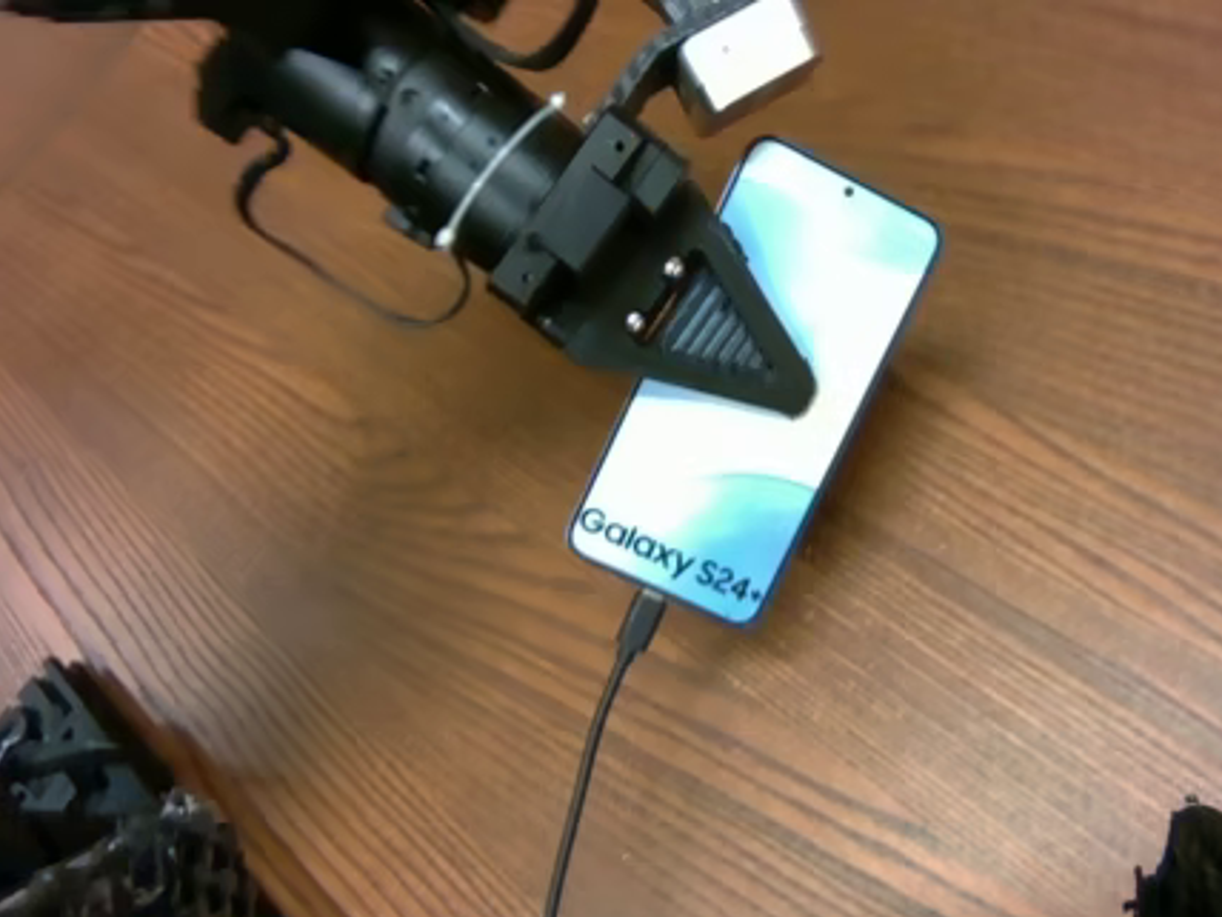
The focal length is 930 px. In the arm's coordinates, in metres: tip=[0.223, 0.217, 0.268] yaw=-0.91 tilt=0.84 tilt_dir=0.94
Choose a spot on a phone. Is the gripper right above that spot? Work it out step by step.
Phone: pixel (712, 472)
Going straight down, the gripper lands at: (938, 864)
Offset right in the picture ≈ -0.064 m
Offset up in the picture ≈ 0.132 m
Picture right, in the arm's axes = (cos(yaw), sin(yaw)) = (cos(-0.91), sin(-0.91)) = (0.614, -0.790)
Picture up, in the arm's axes = (-sin(yaw), cos(yaw)) = (0.790, 0.614)
Move = offset right × picture right + offset up × picture up = -0.064 × (0.614, -0.790) + 0.132 × (0.790, 0.614) = (0.065, 0.132) m
New position = tip + move = (0.223, 0.217) + (0.065, 0.132) = (0.288, 0.349) m
Length of the move = √(0.065² + 0.132²) = 0.147 m
Lined up (within 0.02 m)? 0.147 ≥ 0.02, so no
